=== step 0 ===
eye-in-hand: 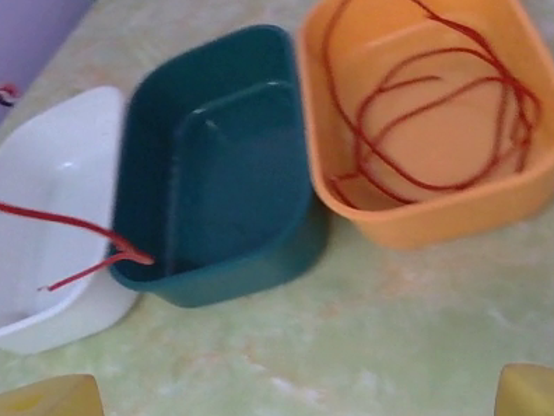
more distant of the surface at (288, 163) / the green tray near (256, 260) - the surface at (288, 163)
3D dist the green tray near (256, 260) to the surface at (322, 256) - 7 centimetres
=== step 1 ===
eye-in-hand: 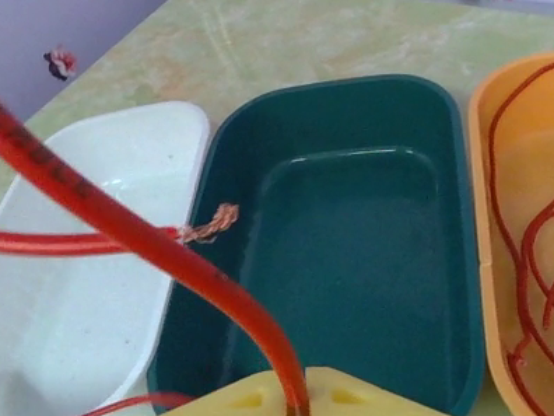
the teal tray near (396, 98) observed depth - 37 centimetres
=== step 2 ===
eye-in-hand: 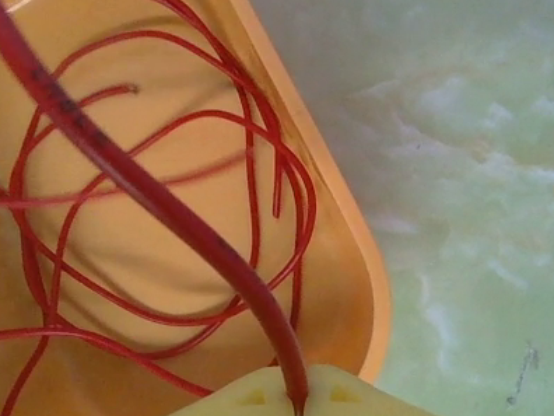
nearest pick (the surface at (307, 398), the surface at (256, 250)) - the surface at (307, 398)
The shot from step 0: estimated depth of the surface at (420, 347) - 34 centimetres
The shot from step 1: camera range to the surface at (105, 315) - 39 centimetres
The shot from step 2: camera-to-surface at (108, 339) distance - 25 centimetres
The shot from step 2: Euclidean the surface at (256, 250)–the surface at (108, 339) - 8 centimetres
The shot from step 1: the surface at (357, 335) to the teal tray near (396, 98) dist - 16 centimetres
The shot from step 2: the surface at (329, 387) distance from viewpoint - 8 centimetres
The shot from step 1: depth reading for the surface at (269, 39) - 55 centimetres
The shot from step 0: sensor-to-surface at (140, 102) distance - 50 centimetres
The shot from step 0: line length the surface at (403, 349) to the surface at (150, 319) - 20 centimetres
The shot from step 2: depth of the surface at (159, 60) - 25 centimetres
